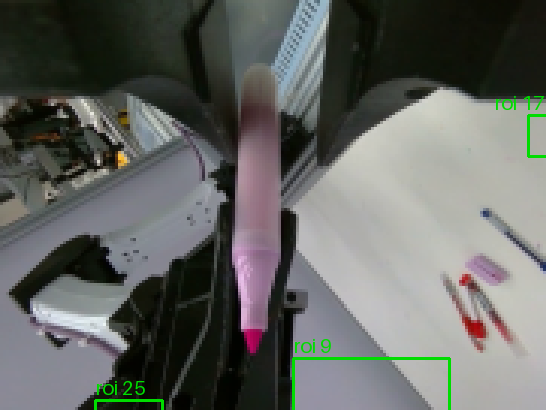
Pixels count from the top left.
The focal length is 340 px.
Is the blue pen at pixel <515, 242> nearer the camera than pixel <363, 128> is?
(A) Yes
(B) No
B
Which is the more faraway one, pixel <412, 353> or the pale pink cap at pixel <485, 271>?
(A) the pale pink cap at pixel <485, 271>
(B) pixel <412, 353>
B
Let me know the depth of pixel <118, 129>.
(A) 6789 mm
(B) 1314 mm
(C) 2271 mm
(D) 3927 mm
B
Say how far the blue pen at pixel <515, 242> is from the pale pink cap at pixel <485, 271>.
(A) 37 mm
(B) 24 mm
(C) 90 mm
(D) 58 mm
D
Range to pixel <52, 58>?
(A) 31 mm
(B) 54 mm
A
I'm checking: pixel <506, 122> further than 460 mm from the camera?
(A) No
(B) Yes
A
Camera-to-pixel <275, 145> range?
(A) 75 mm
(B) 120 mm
B
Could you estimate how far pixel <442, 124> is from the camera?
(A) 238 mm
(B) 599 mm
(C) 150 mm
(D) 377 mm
D
